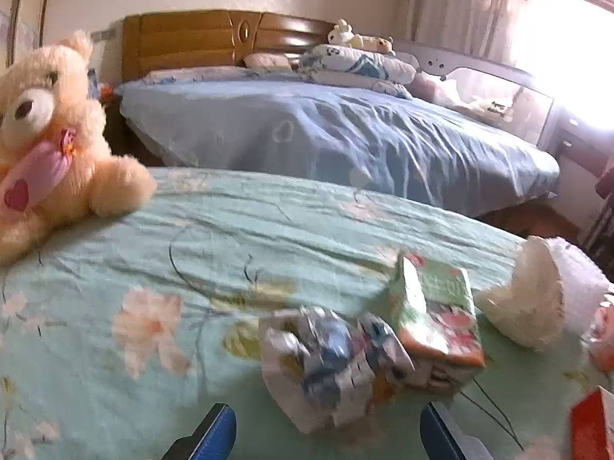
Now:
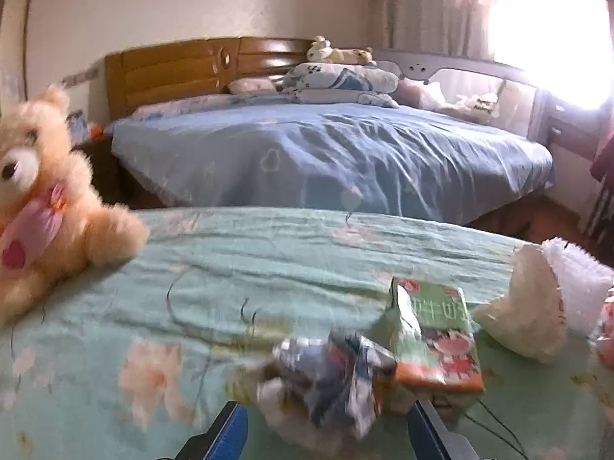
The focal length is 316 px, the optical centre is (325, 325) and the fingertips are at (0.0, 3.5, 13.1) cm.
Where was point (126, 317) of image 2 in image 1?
[125, 265]
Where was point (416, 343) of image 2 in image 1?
[421, 313]
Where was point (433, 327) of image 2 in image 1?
[437, 301]
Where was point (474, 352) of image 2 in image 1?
[475, 329]
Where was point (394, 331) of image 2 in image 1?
[398, 301]
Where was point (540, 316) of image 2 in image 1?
[539, 306]
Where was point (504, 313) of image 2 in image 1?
[504, 300]
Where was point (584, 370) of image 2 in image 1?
[575, 368]
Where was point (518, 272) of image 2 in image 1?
[522, 262]
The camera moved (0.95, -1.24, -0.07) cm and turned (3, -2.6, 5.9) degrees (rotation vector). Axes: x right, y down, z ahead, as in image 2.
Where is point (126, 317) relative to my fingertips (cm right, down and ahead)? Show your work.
Match in image 1: (125, 265)
Lens distortion: too large to triangulate
Estimated depth ≈ 20.3 cm
Right of the camera ≈ -14.9 cm
Down from the camera ≈ -0.6 cm
Offset = (right, down, depth) - fingertips = (-14.9, -0.6, 20.3) - (0.0, 3.5, 13.1) = (-14.9, -4.1, 7.2) cm
Is that point where the fingertips would close? no
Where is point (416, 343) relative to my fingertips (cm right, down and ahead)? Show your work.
Match in image 1: (421, 313)
Lens distortion: too large to triangulate
Estimated depth ≈ 15.7 cm
Right of the camera ≈ 4.7 cm
Down from the camera ≈ 0.9 cm
Offset = (right, down, depth) - fingertips = (4.7, 0.9, 15.7) - (0.0, 3.5, 13.1) = (4.7, -2.6, 2.6) cm
Is that point where the fingertips would close? no
